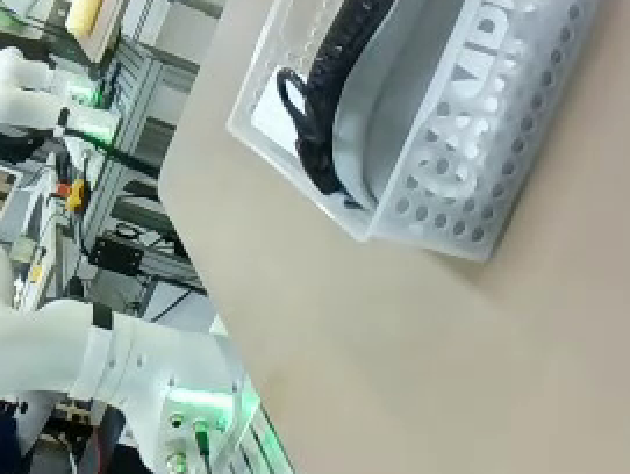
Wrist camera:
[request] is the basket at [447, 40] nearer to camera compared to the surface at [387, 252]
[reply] yes
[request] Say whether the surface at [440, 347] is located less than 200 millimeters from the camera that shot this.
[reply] no
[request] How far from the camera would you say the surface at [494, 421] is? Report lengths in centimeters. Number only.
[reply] 38
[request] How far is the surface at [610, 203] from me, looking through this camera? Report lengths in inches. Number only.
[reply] 14
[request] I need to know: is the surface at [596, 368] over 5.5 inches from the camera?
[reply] yes
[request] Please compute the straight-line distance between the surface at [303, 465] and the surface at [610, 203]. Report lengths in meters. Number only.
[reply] 0.27
